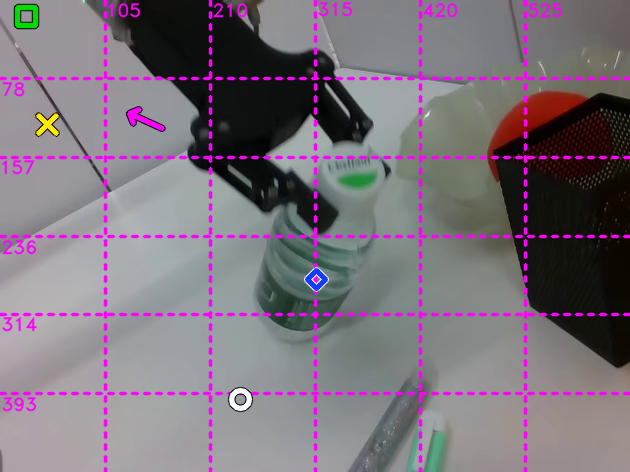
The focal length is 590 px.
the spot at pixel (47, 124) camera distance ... 80 cm
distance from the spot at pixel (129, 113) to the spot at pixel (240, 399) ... 57 cm
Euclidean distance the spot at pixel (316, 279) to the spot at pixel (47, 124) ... 61 cm
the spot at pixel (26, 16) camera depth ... 74 cm
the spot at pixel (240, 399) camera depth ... 39 cm
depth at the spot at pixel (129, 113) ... 84 cm
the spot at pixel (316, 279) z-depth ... 34 cm
